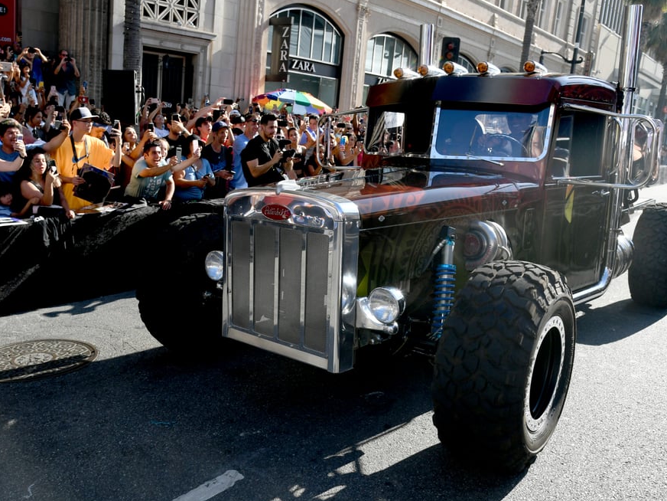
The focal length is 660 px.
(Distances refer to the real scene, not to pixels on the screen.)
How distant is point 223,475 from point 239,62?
17.7 meters

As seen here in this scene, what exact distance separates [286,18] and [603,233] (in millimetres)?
16433

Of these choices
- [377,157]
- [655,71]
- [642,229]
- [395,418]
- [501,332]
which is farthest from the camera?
[655,71]

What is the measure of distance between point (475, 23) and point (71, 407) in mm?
29583

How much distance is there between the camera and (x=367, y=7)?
23995 millimetres

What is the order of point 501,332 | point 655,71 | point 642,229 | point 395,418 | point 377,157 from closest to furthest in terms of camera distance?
point 501,332
point 395,418
point 377,157
point 642,229
point 655,71

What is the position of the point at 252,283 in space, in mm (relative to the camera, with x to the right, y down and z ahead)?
(-498, 201, 4091)

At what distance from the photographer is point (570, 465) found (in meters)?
3.87

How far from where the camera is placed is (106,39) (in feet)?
54.6

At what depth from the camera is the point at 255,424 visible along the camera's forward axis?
13.7 ft

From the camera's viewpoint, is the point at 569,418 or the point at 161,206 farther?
the point at 161,206

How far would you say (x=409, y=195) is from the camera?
4.13 metres

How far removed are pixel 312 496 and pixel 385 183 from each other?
207cm

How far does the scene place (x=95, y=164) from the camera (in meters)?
7.74

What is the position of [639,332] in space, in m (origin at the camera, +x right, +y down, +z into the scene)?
(3.08, 0.82, 6.56)

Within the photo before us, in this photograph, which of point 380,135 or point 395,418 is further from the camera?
point 380,135

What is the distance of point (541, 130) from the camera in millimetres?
4868

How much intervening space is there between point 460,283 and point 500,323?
1.14 metres

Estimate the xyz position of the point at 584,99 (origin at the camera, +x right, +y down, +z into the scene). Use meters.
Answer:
(2.02, -1.21, 5.26)

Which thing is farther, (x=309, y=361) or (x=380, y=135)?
(x=380, y=135)

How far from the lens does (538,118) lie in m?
4.87

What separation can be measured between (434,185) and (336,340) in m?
1.34

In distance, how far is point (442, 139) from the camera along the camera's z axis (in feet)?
16.8
